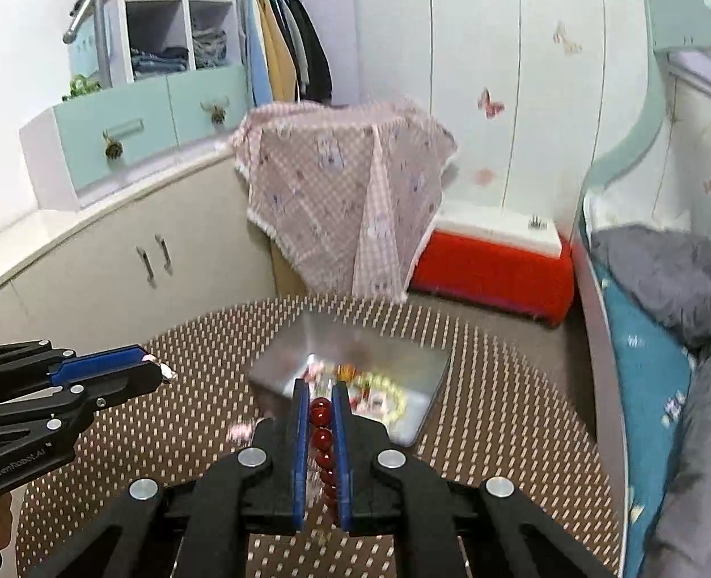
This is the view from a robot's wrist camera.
[request] Depth check: which is nearer the camera, point (532, 263) or point (143, 185)? Tell me briefly.
[reply] Point (143, 185) is in front.
[request] Judging from the image, how far is point (507, 427) from point (532, 263)? Tell me briefly.
[reply] Somewhere around 117.5 cm.
[request] Camera-to-point (379, 288) range? Tell me briefly.
[reply] Estimated at 105.0 cm.
[request] How much more distant from the viewpoint is point (331, 178) than point (507, 427)? Tell me briefly.
[reply] My estimate is 73.3 cm.
[request] Along the viewing direction, how far away is point (461, 497)? Tell me briefly.
[reply] 6.5 cm, roughly.
